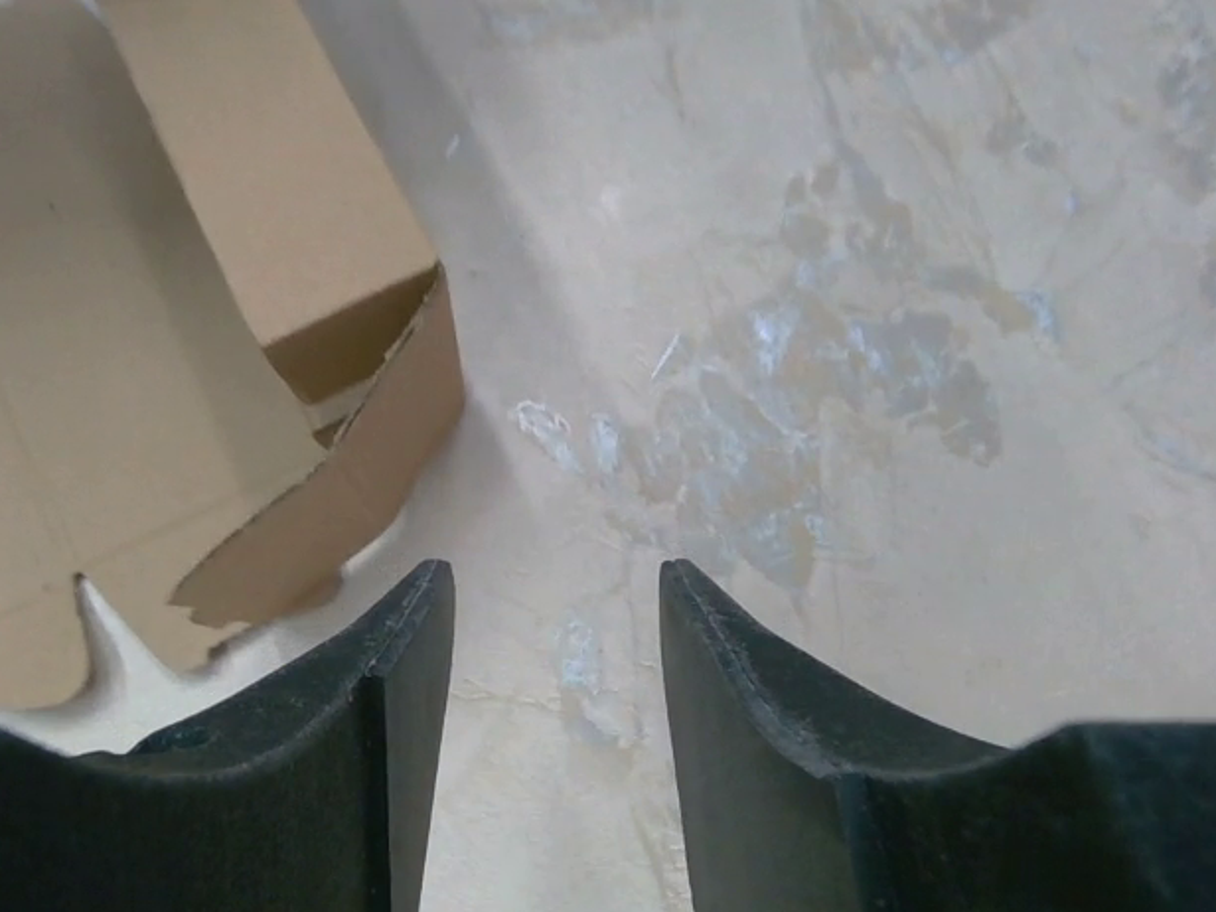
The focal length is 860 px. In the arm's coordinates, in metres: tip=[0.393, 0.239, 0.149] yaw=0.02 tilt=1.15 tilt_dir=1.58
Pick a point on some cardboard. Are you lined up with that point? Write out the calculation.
Cardboard: at (44, 314)
Spot straight below the gripper: (547, 639)
Gap right in the picture ≈ -0.180 m
Gap up in the picture ≈ 0.114 m
Picture right, in the arm's axes = (cos(yaw), sin(yaw)) = (cos(0.02), sin(0.02)) = (1.000, 0.020)
Picture up, in the arm's axes = (-sin(yaw), cos(yaw)) = (-0.020, 1.000)
Move = gap right × picture right + gap up × picture up = -0.180 × (1.000, 0.020) + 0.114 × (-0.020, 1.000) = (-0.182, 0.110) m
Goal = tip + move = (0.393, 0.239) + (-0.182, 0.110) = (0.211, 0.349) m
Distance to move = √((-0.182)² + 0.110²) = 0.213 m
Lined up (within 0.02 m)? 0.213 ≥ 0.02, so no
